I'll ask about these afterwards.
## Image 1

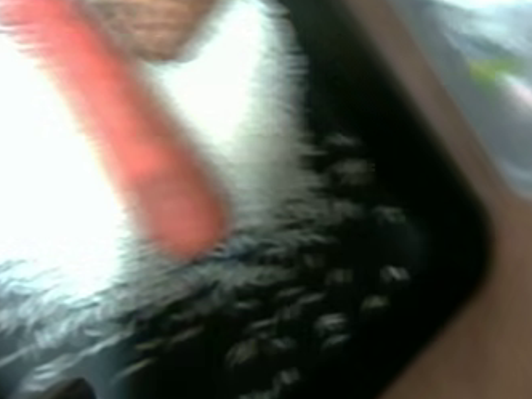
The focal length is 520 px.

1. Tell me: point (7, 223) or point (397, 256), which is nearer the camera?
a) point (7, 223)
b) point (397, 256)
a
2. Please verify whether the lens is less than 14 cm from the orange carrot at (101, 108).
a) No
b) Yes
a
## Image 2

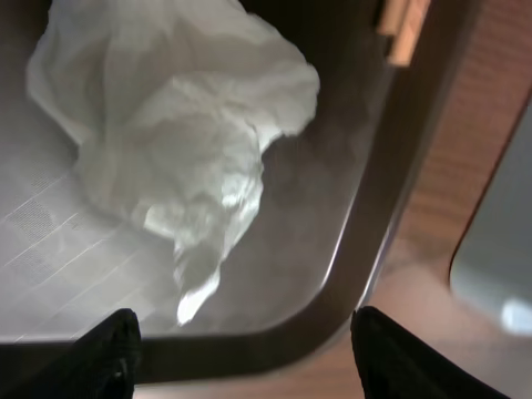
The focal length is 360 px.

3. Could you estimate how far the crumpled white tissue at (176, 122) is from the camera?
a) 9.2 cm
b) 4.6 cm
a
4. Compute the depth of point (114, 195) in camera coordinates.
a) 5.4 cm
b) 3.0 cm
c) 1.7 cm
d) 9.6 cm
d
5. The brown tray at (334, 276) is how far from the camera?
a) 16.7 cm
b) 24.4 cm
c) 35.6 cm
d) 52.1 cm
a
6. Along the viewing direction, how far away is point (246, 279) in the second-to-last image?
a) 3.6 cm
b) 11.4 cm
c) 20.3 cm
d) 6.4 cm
c
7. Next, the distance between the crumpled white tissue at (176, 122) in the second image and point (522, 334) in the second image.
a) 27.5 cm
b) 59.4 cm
a
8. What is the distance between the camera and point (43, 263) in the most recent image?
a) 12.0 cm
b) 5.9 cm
a
